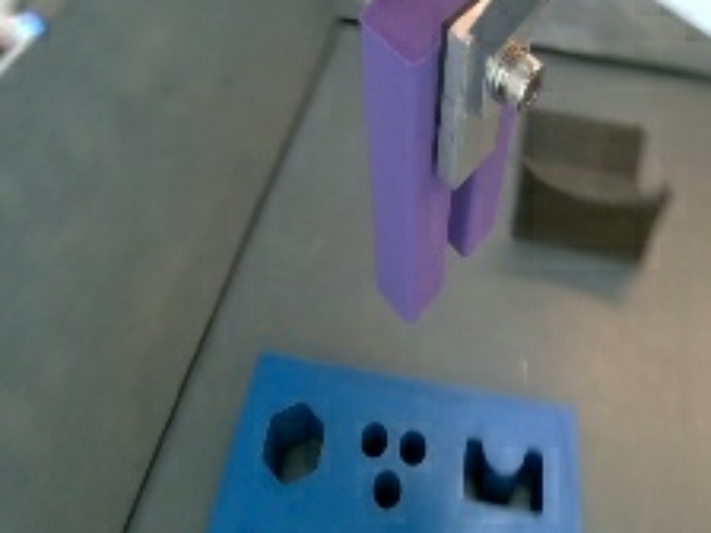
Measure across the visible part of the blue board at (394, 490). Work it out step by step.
Real size ~ 22.8 cm
Edges: (220, 490), (576, 490)
Apparent size = 576 - 220 = 356 px
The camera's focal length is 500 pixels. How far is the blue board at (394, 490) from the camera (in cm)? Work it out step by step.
Distance = focal length * real size / apparent size = 500 * 22.8 / 356 = 32.0 cm
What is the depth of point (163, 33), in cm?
46.1
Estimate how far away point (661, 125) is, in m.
0.543
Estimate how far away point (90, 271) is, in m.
0.376
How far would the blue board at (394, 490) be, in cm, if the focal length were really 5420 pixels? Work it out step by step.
Distance = focal length * real size / apparent size = 5420 * 22.8 / 356 = 347.1 cm
